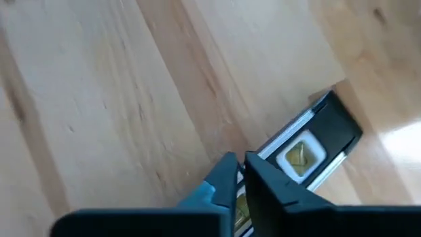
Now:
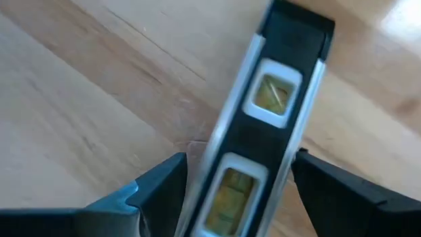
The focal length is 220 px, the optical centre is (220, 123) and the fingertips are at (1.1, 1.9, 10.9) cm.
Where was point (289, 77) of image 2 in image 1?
[317, 152]
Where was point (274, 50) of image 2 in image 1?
[316, 128]
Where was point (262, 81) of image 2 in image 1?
[296, 144]
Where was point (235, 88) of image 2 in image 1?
[278, 139]
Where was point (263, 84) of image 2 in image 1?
[296, 146]
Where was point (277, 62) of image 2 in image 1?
[314, 137]
